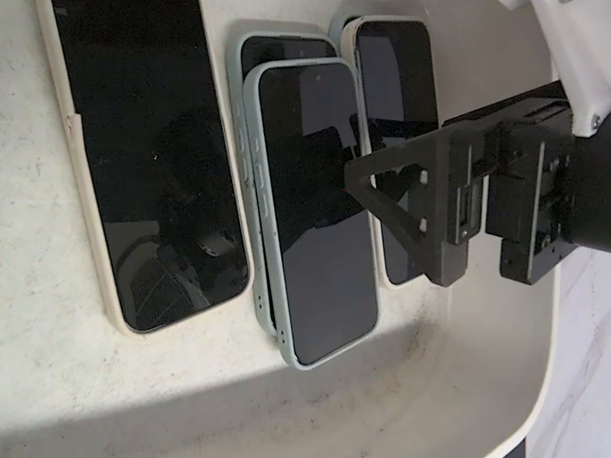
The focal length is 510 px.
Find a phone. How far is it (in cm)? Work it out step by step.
Pixel: (121, 12)
Edges: (71, 153), (223, 121)
Span in the image = √((223 - 71)² + (153 - 121)²) = 155 px
Actual span ≈ 7.3 cm
Depth = focal length · actual span / span in the image = 510 · 7.3 / 155 = 24.0 cm
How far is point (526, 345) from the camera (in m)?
0.332
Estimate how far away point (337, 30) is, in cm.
30.8
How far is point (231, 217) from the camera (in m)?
0.253
